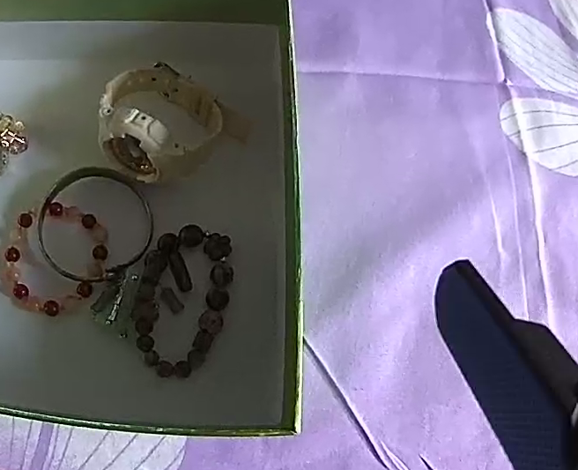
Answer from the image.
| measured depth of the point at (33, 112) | 28.3 centimeters. |
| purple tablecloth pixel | (443, 88) |
